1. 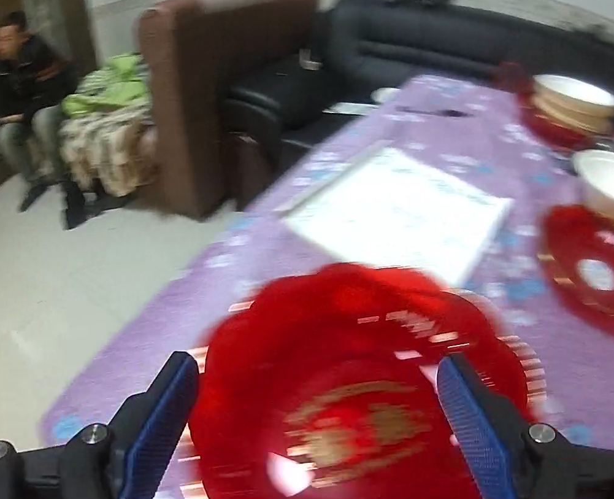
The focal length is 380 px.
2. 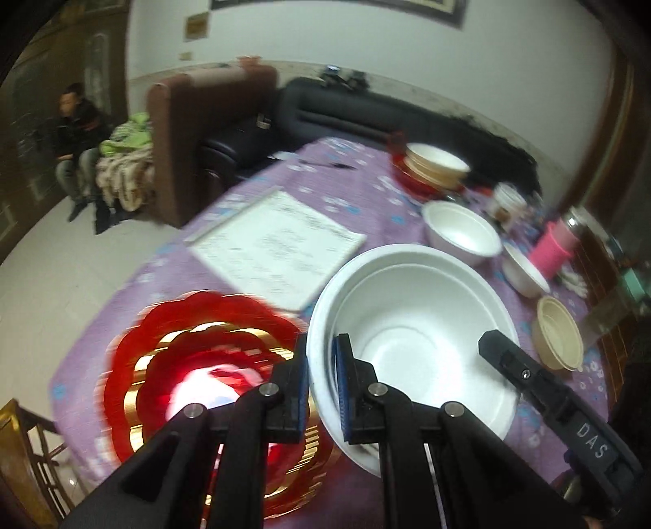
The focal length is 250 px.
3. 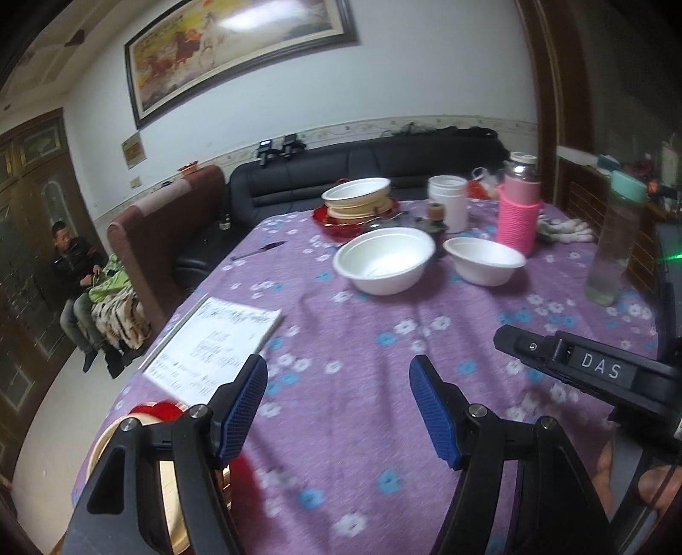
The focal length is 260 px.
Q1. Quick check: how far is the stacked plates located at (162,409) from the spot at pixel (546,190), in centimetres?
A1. 194.1 cm

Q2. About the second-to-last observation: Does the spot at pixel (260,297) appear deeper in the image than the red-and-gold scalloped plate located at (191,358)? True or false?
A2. True

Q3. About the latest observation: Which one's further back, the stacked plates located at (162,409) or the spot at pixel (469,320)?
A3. The spot at pixel (469,320)

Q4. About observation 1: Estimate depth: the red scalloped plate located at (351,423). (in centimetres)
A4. 23.0 cm

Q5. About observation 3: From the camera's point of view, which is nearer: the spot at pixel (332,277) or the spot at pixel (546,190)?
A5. The spot at pixel (332,277)

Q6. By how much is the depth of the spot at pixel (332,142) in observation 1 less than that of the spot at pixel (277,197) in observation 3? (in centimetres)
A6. 97.1 cm

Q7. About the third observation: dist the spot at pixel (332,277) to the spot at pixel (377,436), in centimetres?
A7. 28.6 cm

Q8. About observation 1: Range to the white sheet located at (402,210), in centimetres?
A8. 40.3 cm

